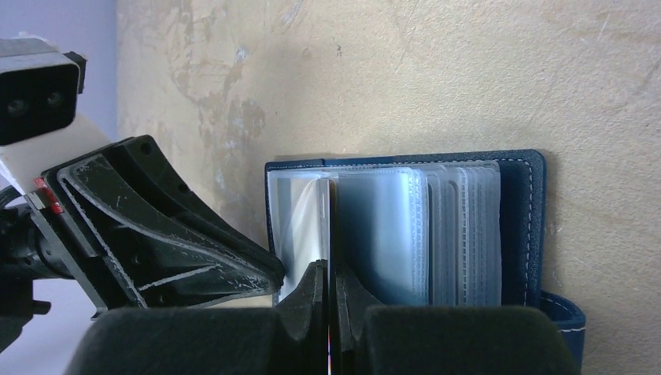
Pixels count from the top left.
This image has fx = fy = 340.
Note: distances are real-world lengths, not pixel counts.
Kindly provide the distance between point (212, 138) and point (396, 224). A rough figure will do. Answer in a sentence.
Measured in 3D, the distance from point (212, 138) to point (396, 224) is 235 mm.
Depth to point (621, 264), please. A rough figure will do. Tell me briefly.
Looking through the camera, point (621, 264) is about 88 mm away.
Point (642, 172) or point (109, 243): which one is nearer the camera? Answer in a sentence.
Weighing point (642, 172) against point (109, 243) for camera distance, the nearer is point (642, 172).
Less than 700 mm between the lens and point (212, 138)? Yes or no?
Yes.
